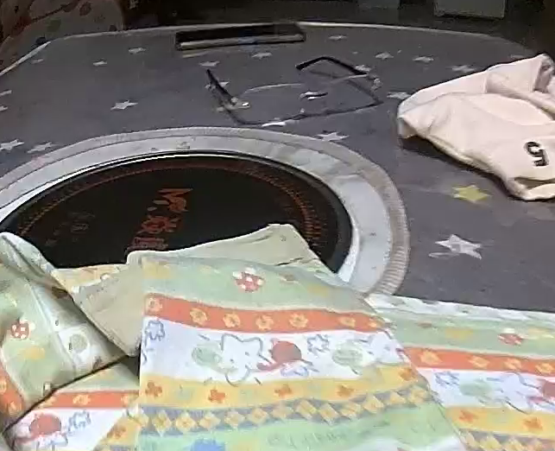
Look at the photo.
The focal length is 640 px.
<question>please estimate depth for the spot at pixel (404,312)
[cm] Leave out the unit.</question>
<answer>30.8</answer>
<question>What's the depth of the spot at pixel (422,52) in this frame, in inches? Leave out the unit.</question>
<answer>30.0</answer>
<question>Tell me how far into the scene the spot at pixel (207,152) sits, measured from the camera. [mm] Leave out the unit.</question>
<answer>508</answer>
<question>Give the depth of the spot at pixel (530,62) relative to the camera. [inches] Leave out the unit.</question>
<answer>21.7</answer>
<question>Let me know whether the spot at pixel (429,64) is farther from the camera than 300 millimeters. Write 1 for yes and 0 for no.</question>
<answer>1</answer>
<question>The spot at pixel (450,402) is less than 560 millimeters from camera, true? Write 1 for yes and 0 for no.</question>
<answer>1</answer>
